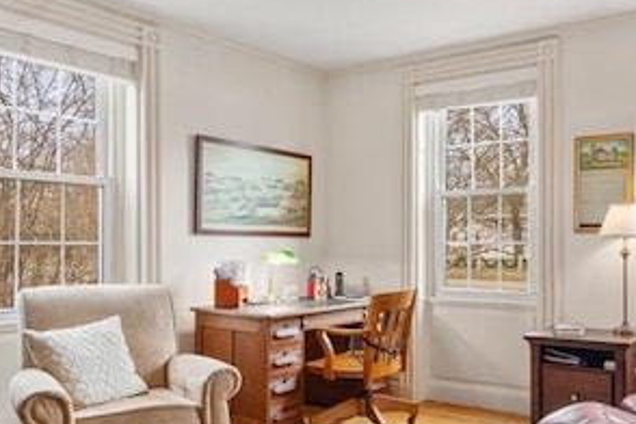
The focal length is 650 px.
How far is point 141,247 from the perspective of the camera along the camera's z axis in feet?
13.0

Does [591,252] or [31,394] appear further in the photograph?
[591,252]

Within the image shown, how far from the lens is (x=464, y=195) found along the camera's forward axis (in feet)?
14.7

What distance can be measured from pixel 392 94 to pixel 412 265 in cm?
125

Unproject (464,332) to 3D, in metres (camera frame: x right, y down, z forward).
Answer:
(1.01, 0.83, 4.36)

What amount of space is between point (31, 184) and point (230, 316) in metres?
1.22

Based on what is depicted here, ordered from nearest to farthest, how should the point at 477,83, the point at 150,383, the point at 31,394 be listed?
the point at 31,394 → the point at 150,383 → the point at 477,83

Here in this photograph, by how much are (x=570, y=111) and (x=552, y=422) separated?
2.11 metres

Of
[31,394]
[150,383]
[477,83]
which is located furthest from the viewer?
[477,83]

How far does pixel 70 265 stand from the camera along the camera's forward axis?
3848 millimetres

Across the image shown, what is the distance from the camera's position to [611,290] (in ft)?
11.9

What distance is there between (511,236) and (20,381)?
2.89 metres

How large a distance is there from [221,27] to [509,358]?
2765 millimetres

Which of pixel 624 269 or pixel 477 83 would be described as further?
pixel 477 83

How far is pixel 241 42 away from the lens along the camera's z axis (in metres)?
4.51

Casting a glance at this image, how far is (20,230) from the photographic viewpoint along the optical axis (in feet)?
12.1

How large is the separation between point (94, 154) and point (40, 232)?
1.76 ft

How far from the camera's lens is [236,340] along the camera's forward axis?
150 inches

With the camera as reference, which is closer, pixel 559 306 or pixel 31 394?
pixel 31 394

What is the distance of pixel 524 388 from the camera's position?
402 cm

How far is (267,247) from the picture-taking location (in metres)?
4.68

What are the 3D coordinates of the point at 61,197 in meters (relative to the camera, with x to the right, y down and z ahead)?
(-1.34, -0.06, 3.84)

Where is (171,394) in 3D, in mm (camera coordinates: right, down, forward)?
(-647, 845, 3108)
